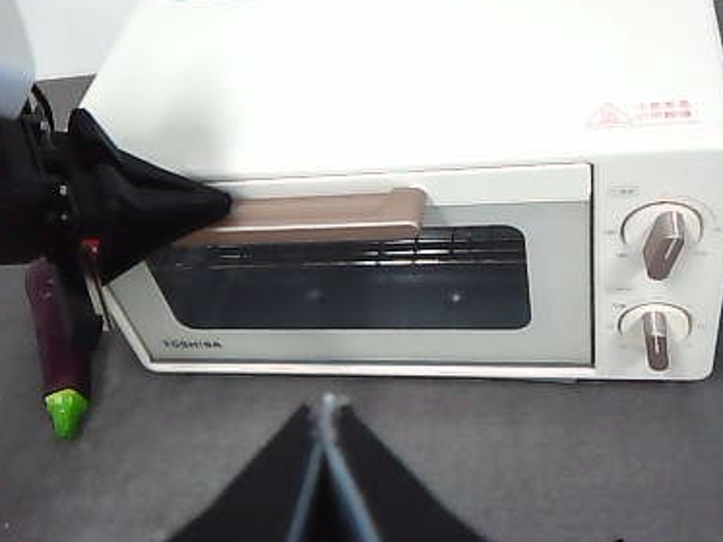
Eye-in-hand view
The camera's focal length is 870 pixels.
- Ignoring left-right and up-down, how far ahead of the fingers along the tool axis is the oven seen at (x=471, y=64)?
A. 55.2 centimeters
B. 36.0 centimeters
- B.
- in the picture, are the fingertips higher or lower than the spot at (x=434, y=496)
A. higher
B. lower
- A.
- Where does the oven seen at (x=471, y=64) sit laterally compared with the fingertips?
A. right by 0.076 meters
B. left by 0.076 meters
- A.
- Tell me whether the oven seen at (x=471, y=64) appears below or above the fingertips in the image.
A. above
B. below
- A.
